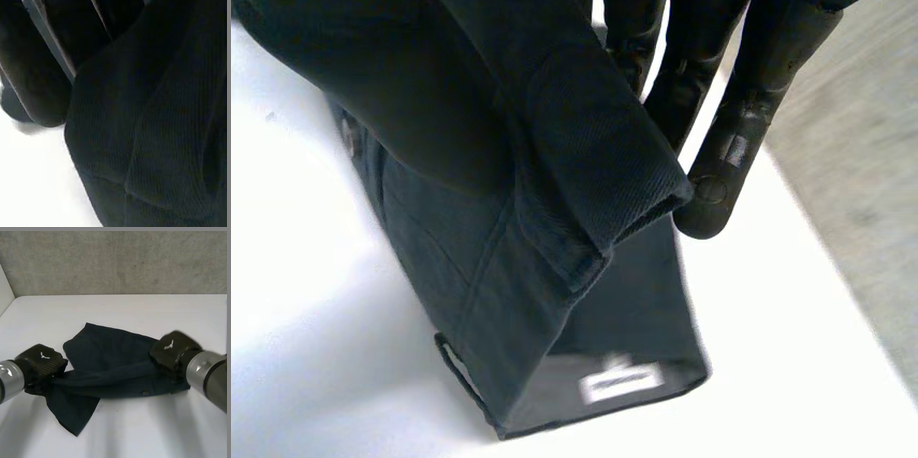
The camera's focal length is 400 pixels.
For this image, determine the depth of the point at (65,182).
297 millimetres.
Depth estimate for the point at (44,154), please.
327 millimetres.
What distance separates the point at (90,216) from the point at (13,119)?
146 millimetres.
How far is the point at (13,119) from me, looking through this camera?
375 millimetres.
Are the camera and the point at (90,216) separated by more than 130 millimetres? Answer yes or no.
Yes.
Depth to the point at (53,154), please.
320 millimetres.
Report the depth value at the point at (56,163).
314 millimetres.
